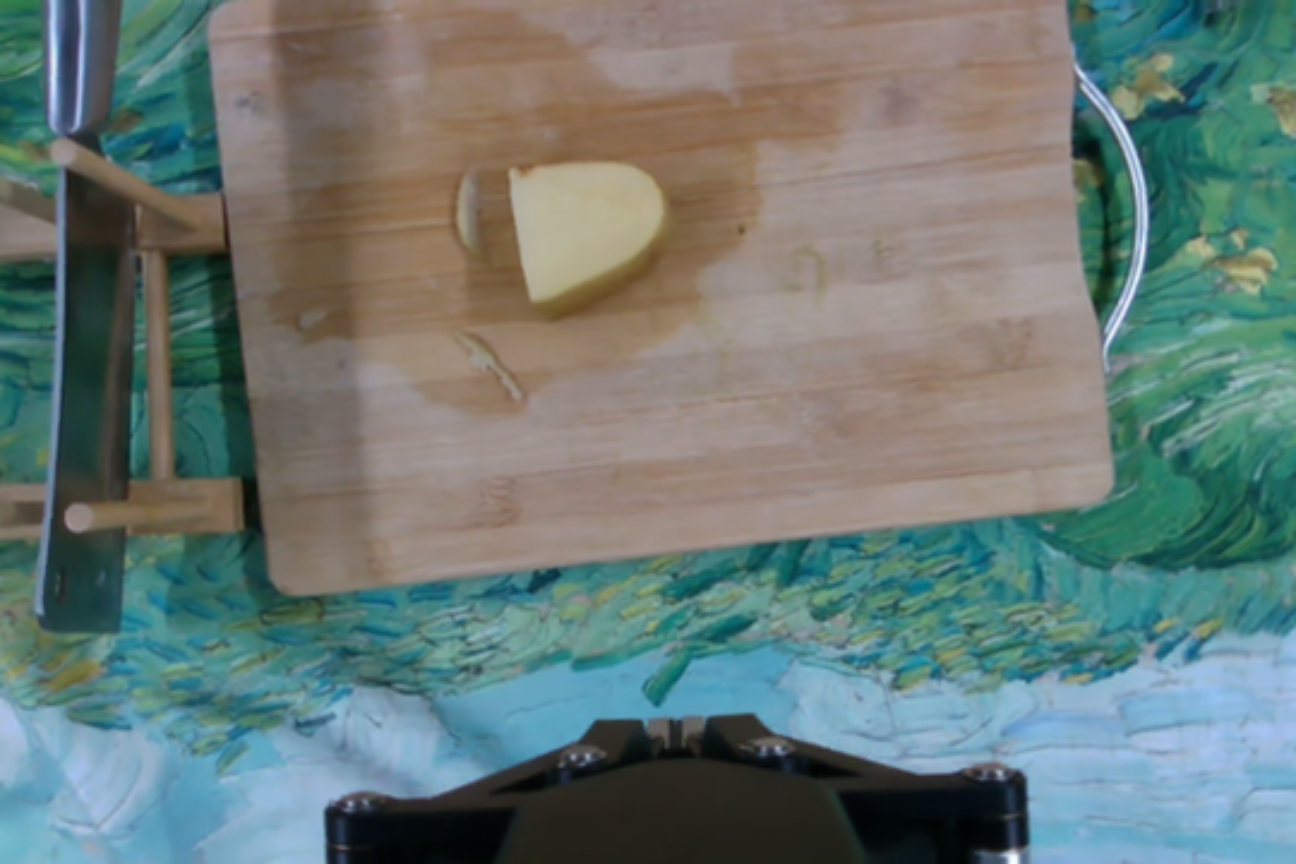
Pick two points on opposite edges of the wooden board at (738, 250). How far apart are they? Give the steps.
Real size ≈ 32.7 cm
Opposite edges: (238, 301), (1074, 217)
Size in the image = sqrt((1074 - 238)^2 + (301 - 217)^2) = 840 px
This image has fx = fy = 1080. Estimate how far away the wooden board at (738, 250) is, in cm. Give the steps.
Depth = focal length * real size / size in the image = 1080 * 32.7 / 840 = 42.0 cm
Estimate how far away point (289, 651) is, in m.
0.440
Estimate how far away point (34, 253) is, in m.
0.428
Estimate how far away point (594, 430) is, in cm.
42.5
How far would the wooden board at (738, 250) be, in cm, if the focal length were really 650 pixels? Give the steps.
Depth = focal length * real size / size in the image = 650 * 32.7 / 840 = 25.3 cm
